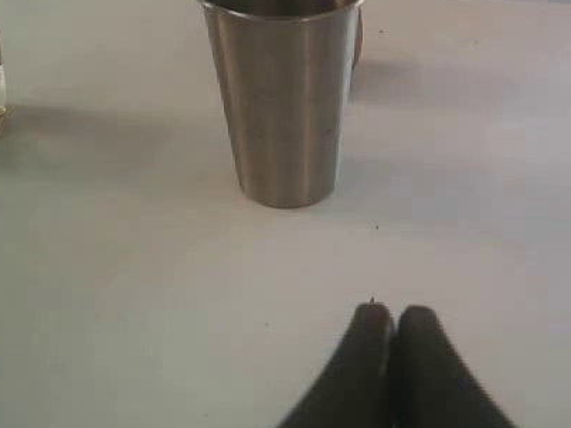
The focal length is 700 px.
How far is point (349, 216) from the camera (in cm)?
40.4
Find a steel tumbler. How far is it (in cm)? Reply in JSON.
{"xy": [282, 80], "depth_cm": 34.3}
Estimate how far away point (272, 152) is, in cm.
37.7
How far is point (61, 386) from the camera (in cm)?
29.8
